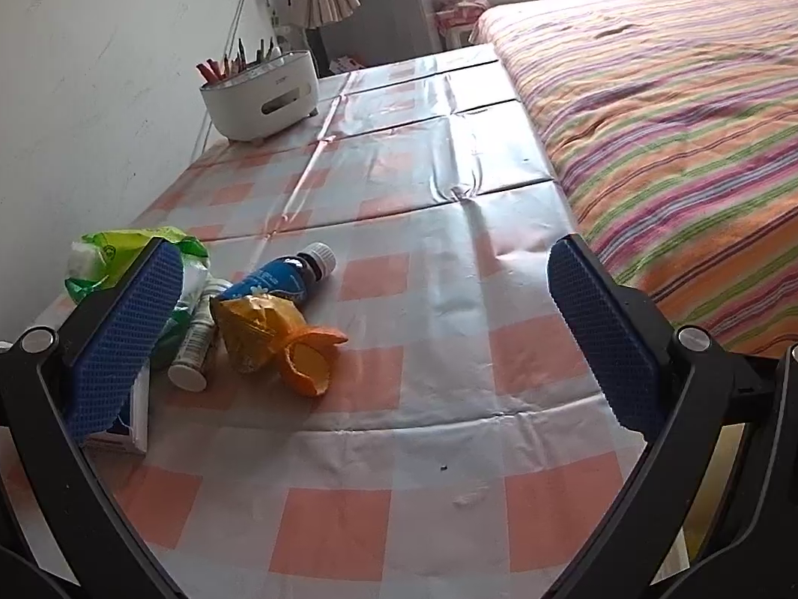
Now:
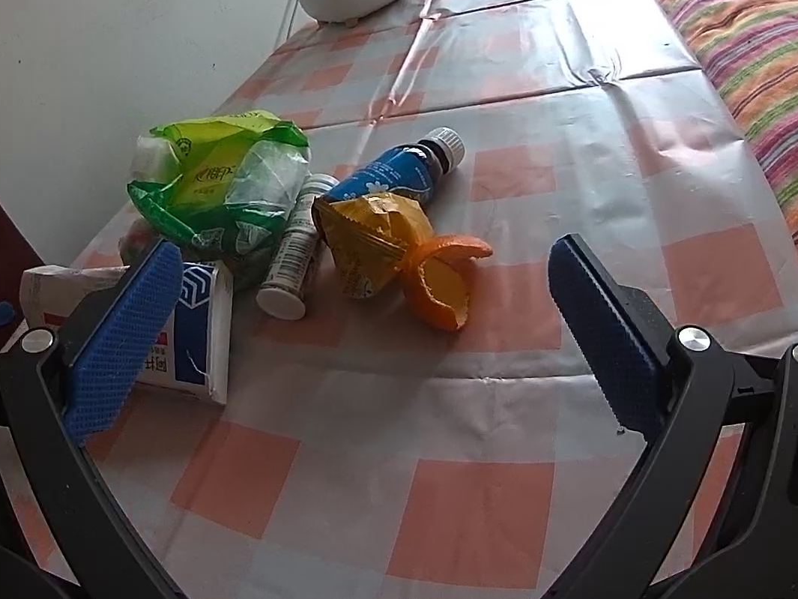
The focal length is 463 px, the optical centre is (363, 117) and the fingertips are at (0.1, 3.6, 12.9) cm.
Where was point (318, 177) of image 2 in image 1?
[217, 281]
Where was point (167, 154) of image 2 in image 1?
[96, 257]
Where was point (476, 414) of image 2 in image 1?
[332, 456]
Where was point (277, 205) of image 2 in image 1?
[182, 302]
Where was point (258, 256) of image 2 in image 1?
[168, 342]
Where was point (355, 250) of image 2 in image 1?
[239, 336]
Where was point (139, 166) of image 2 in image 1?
[74, 266]
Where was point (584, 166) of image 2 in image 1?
[434, 270]
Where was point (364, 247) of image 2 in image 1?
[245, 334]
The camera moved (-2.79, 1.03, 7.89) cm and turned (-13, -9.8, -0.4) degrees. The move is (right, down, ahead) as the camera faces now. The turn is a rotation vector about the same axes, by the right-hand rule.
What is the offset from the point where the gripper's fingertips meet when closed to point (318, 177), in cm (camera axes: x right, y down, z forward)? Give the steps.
Same point in image 1: (217, 281)
Lens distortion: too large to triangulate
Estimated depth ≈ 31.1 cm
Right of the camera = (x - centre x) × depth / focal length = (318 - 363) × 31.1 / 463 = -3.0 cm
Down from the camera = (y - centre y) × depth / focal length = (177 - 117) × 31.1 / 463 = 4.0 cm
Offset = (right, down, depth) - fingertips = (-3.0, 4.0, 31.1) - (0.1, 3.6, 12.9) = (-3.1, 0.4, 18.2) cm
Between the fingers? no
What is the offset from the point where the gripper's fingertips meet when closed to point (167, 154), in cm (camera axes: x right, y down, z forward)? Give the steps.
Same point in image 1: (96, 257)
Lens distortion: too large to triangulate
Estimated depth ≈ 29.7 cm
Right of the camera ≈ -13.4 cm
Down from the camera ≈ 2.5 cm
Offset = (right, down, depth) - fingertips = (-13.4, 2.5, 29.7) - (0.1, 3.6, 12.9) = (-13.5, -1.1, 16.8) cm
Between the fingers? no
